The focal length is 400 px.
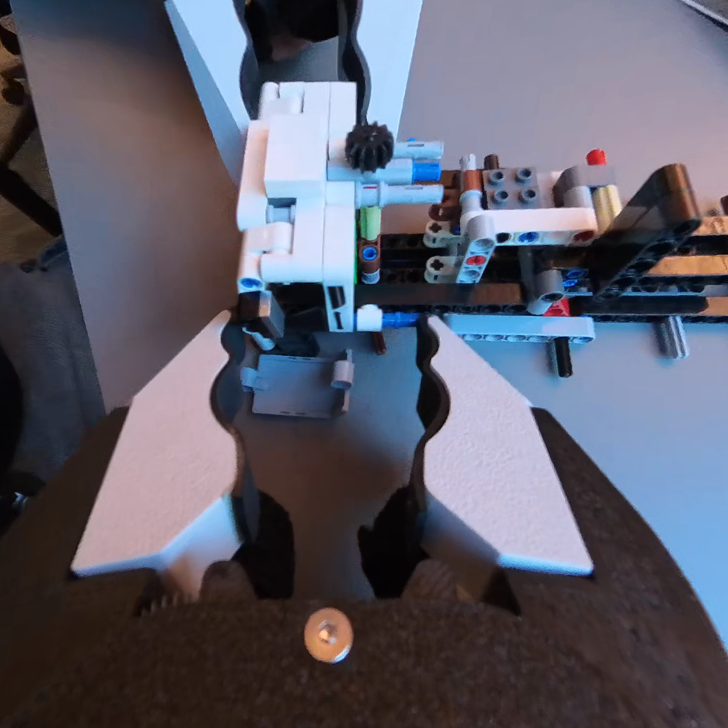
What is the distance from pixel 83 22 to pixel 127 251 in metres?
0.180

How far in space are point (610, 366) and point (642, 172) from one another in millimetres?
95

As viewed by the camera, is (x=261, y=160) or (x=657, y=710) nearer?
(x=657, y=710)

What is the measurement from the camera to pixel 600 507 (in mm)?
73

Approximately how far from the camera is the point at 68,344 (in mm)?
301

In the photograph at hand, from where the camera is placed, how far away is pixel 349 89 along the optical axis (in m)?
0.123

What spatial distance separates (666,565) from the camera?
6.5 centimetres

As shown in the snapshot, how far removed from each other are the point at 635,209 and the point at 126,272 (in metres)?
0.193

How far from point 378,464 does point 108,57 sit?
0.279 metres

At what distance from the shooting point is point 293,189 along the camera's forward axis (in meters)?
0.108

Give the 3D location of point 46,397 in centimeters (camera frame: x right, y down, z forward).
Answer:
(-23.9, 2.5, 28.3)

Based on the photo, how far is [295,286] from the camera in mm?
121

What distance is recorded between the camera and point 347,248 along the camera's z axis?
0.106 metres

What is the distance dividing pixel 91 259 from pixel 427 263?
156 mm

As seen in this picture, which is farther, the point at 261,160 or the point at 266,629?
the point at 261,160

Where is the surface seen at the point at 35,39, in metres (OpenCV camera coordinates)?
(-0.206, -0.202, 0.231)

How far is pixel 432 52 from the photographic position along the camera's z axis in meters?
0.215

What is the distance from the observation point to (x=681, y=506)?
14.3 cm

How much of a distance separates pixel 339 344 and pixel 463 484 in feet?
0.322

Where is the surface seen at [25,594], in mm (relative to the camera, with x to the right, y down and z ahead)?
(-49, 33, 54)
